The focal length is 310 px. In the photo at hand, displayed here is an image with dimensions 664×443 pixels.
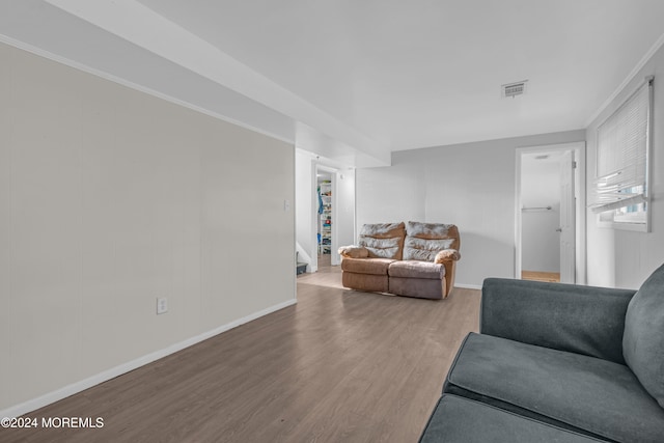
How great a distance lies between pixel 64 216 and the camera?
1887 millimetres

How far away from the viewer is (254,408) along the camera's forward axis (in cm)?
176

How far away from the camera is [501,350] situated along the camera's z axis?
141cm

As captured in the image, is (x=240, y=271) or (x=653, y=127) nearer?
(x=653, y=127)

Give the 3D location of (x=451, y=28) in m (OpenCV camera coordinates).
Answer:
(0.75, -1.21, 1.93)

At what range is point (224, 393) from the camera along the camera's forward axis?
1.91 meters

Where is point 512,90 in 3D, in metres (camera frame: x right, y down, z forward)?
(1.65, -1.20, 2.83)

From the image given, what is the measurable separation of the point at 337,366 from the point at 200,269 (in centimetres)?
145

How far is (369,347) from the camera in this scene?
2.58 m

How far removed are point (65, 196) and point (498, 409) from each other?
2.48 metres

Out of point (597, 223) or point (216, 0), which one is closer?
point (216, 0)

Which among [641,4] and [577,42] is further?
[577,42]

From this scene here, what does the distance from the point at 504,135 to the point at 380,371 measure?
12.6 feet

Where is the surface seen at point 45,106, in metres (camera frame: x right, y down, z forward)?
(-1.68, -0.68, 1.81)

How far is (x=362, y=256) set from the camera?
186 inches

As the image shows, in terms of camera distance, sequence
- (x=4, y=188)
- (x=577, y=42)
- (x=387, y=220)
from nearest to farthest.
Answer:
(x=4, y=188) < (x=577, y=42) < (x=387, y=220)

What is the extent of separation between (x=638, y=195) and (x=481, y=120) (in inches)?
72.8

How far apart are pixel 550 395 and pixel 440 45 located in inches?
82.3

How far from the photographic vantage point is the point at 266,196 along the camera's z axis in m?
3.50

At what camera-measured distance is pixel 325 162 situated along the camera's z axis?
646 cm

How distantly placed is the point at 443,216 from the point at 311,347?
3261 mm

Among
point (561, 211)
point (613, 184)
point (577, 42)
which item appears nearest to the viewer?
point (577, 42)

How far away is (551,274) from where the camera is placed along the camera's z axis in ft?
18.9
